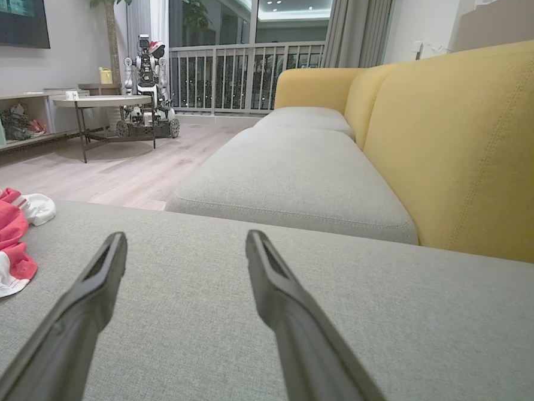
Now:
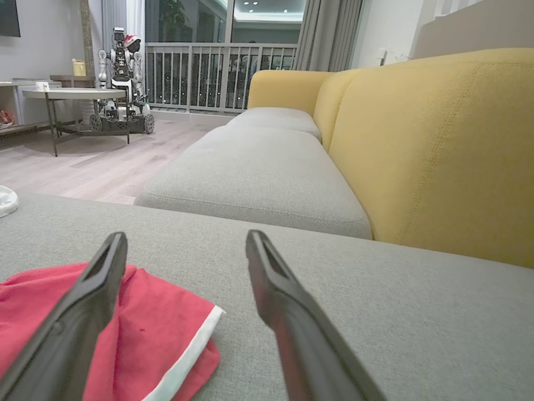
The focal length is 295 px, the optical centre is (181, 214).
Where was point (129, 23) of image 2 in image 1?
[153, 29]
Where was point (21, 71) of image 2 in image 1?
[51, 81]
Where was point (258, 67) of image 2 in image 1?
[284, 66]
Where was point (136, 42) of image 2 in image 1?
[161, 47]
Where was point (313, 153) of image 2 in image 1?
[349, 153]
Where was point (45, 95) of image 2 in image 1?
[75, 103]
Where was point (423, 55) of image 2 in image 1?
[465, 47]
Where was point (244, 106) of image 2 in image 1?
[270, 107]
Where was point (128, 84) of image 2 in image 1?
[153, 89]
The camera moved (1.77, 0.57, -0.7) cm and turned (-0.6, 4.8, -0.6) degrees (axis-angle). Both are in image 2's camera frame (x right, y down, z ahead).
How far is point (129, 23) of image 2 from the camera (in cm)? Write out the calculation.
Same point in image 1: (153, 29)
Lens distortion: small
With the camera's turn undone = (153, 29) rotated by (0.6, -4.8, 0.6) degrees = (130, 22)
Shift in x = 130 - 129 = 1 px, too small to triangulate
Depth by eye ≈ 388.4 cm
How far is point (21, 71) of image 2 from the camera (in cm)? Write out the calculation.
Same point in image 1: (51, 81)
Lens distortion: small
With the camera's turn undone = (51, 81) rotated by (0.6, -4.8, 0.6) degrees = (21, 70)
Shift in y = 70 - 71 = -1 px, too small to triangulate
Depth by eye ≈ 282.9 cm
